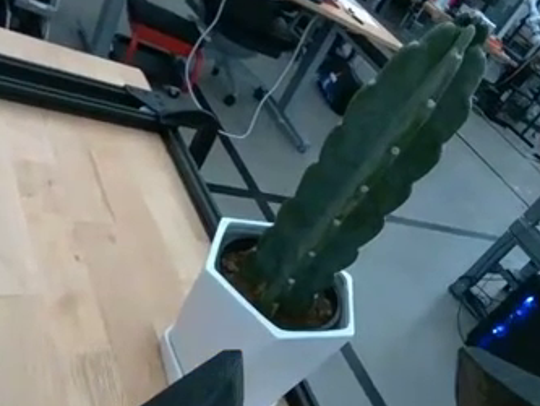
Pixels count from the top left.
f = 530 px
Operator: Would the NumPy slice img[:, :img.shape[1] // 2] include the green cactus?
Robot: no
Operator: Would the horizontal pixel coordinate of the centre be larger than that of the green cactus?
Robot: no
